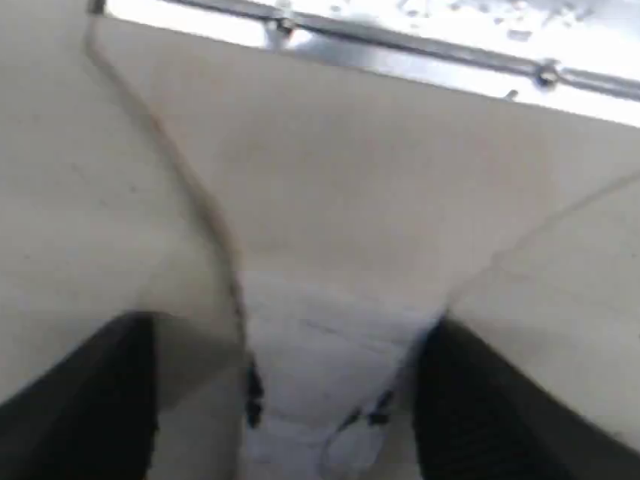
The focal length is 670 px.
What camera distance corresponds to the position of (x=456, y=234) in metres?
0.111

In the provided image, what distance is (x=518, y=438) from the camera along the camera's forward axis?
8.1 cm

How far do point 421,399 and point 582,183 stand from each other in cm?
4.4

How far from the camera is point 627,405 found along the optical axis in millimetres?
119

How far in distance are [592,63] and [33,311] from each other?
3.79 inches

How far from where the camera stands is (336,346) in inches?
4.41

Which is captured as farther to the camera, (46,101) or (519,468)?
(46,101)

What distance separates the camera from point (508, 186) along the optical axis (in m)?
0.110

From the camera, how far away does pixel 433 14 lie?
0.102 metres

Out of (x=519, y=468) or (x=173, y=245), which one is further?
(x=173, y=245)

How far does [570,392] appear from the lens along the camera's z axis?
0.118 m

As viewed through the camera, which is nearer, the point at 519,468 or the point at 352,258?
the point at 519,468

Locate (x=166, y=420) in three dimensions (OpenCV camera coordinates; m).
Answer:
(-0.026, 0.031, 0.114)

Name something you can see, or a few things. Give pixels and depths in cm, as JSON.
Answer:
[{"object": "handle", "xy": [327, 369], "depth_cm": 11.3}, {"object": "silver ferrule", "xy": [399, 38], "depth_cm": 10.3}]

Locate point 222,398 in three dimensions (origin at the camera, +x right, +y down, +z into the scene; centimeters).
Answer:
(-1.7, 2.7, 11.4)

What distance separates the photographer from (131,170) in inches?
4.11

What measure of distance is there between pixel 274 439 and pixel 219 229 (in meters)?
0.037

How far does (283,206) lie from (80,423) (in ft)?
0.148
